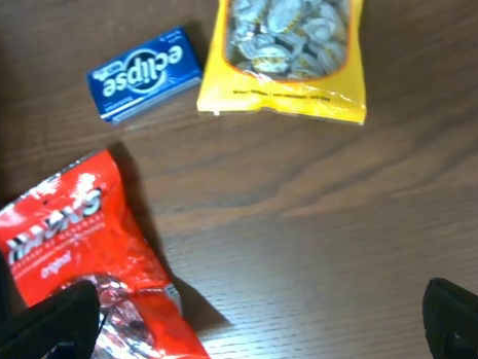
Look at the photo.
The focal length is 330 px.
In real life, the small blue Eclipse box seen at (x=144, y=72) is about 0.077 m long.
The small blue Eclipse box seen at (x=144, y=72) sits 0.226 m from the camera.
To fit around the small blue Eclipse box seen at (x=144, y=72), the fingers should spread 0.040 m.
The yellow packet seen at (x=285, y=51) sits 0.213 m from the camera.
The actual distance between the small blue Eclipse box seen at (x=144, y=72) and the yellow packet seen at (x=285, y=51) is close to 0.096 m.
